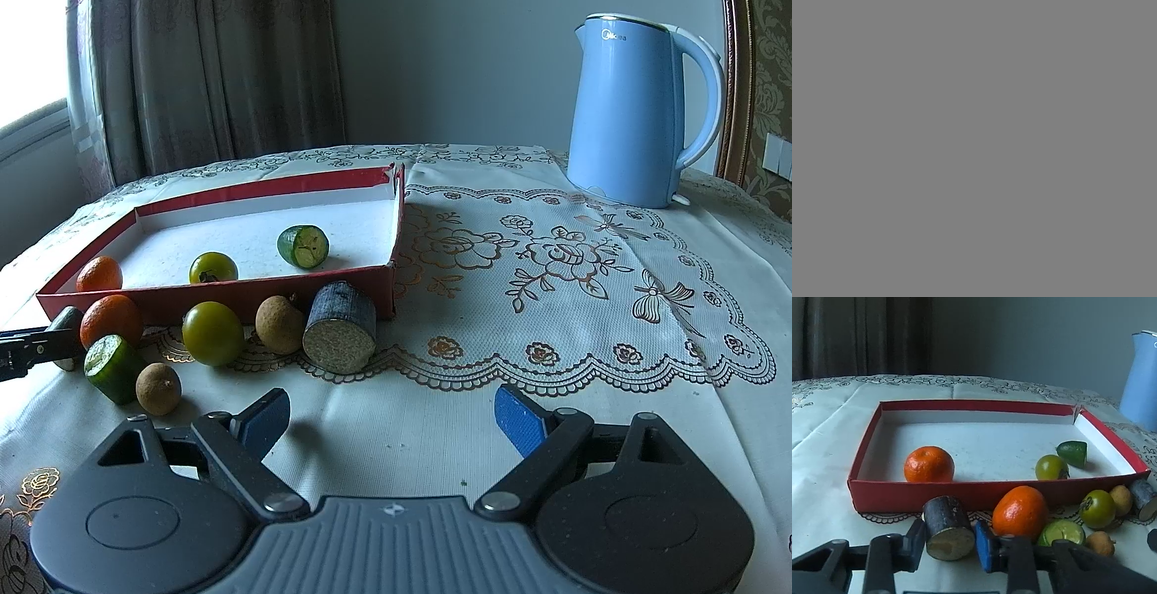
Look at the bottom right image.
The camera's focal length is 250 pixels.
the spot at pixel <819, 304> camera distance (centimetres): 54.5
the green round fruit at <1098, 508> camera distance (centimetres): 18.8
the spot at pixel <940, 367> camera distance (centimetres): 129.4
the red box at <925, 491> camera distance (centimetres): 18.4
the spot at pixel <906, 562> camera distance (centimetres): 9.2
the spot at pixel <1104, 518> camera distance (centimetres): 18.7
